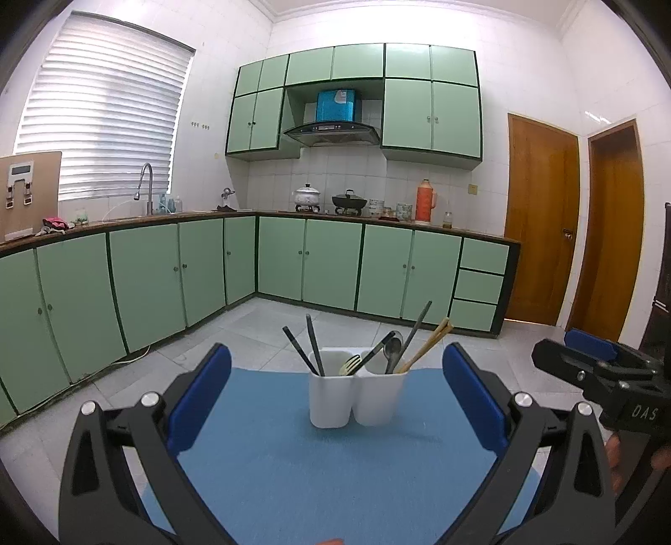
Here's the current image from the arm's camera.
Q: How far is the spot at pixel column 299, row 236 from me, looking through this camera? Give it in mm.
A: The camera is separated from the spot at pixel column 299, row 236 by 2076 mm.
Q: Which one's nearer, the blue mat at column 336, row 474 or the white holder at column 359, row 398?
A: Of the two, the blue mat at column 336, row 474 and the white holder at column 359, row 398, the one nearest the camera is the blue mat.
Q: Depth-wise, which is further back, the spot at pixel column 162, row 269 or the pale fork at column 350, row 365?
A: Between the pale fork at column 350, row 365 and the spot at pixel column 162, row 269, the one that lies farther from the camera is the spot at pixel column 162, row 269.
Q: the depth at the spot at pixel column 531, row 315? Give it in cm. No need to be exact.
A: The estimated depth of the spot at pixel column 531, row 315 from the camera is 209 cm.
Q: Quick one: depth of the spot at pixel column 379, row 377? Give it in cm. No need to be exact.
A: From where the picture was taken, the spot at pixel column 379, row 377 is about 35 cm away.
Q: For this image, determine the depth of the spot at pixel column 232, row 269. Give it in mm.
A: The distance between the lens and the spot at pixel column 232, row 269 is 1943 mm.
